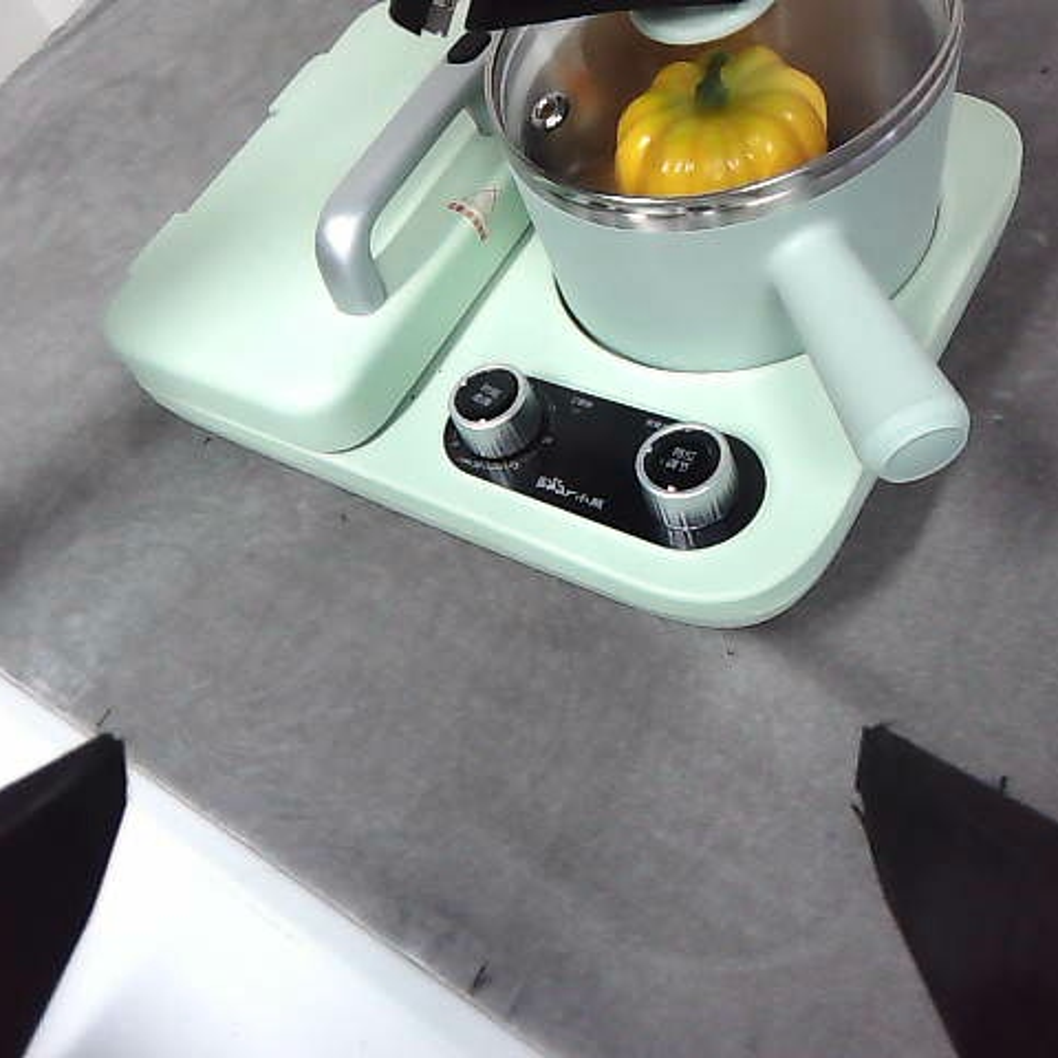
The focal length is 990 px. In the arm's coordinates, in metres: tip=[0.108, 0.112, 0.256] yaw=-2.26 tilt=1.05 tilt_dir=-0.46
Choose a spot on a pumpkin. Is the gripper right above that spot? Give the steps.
Pumpkin: at (721, 122)
Going straight down, the gripper lands: below the picture
Error right in the picture ~ 0.044 m
Error up in the picture ~ 0.294 m
Picture right, in the arm's axes = (cos(yaw), sin(yaw)) = (cos(-2.26), sin(-2.26)) = (-0.636, -0.772)
Picture up, in the arm's axes = (-sin(yaw), cos(yaw)) = (0.772, -0.636)
Move = error right * picture right + error up * picture up = 0.044 * (-0.636, -0.772) + 0.294 * (0.772, -0.636) = (0.199, -0.221) m
Target = tip + move = (0.108, 0.112) + (0.199, -0.221) = (0.307, -0.109) m
Length of the move = sqrt(0.199**2 + (-0.221)**2) = 0.297 m
Lined up (within 0.02 m)? 0.297 >= 0.02, so no
